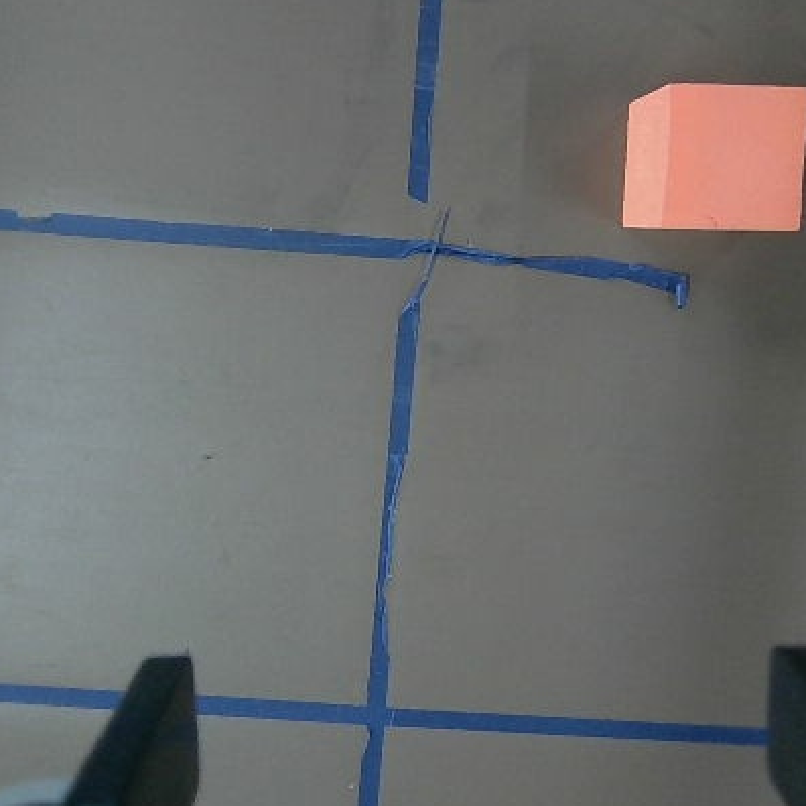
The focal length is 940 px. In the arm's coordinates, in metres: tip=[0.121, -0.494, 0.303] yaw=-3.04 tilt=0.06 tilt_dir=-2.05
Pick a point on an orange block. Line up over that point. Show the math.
Orange block: at (715, 149)
Spot straight below the gripper: (415, 420)
Gap right in the image ~ 0.126 m
Gap up in the image ~ 0.120 m
Image right, in the arm's axes = (cos(yaw), sin(yaw)) = (cos(-3.04), sin(-3.04)) = (-0.995, -0.101)
Image up, in the arm's axes = (-sin(yaw), cos(yaw)) = (0.101, -0.995)
Move = gap right * image right + gap up * image up = 0.126 * (-0.995, -0.101) + 0.120 * (0.101, -0.995) = (-0.113, -0.132) m
New position = tip + move = (0.121, -0.494) + (-0.113, -0.132) = (0.008, -0.626) m
Distance to move = sqrt((-0.113)**2 + (-0.132)**2) = 0.174 m
Lined up before moving (within 0.02 m)? 0.174 >= 0.02, so no
